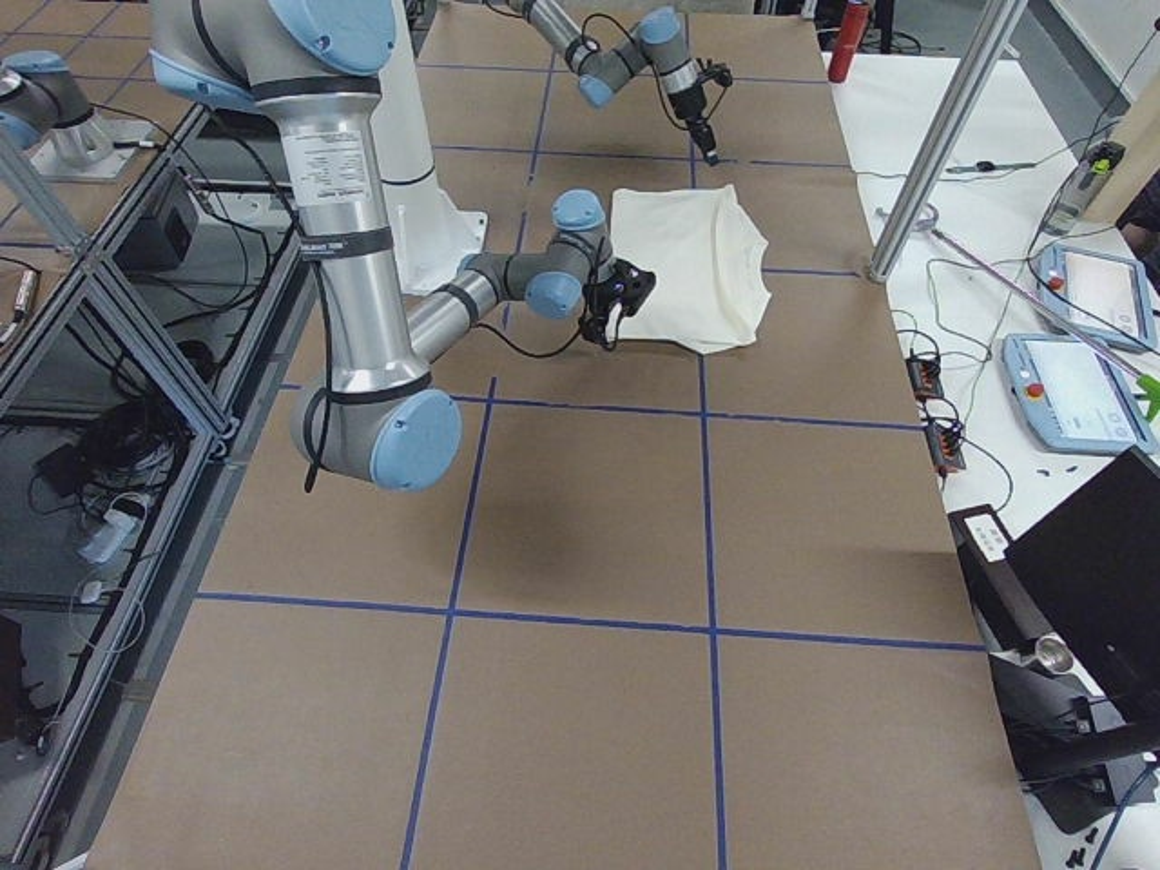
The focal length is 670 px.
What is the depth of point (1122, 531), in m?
0.812
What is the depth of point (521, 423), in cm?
122.9
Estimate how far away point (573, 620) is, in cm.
101.6
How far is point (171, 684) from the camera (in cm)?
96.3
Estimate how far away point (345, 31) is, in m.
0.572
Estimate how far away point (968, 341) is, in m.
1.489
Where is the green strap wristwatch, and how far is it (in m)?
(979, 165), 1.865 m
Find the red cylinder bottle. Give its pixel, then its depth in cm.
(852, 29), 198.9 cm
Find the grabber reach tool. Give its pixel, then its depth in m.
(928, 222), 1.691 m
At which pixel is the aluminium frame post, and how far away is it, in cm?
(994, 31), 101.3 cm
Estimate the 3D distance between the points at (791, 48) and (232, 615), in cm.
212.9
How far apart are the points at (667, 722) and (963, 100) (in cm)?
109.0
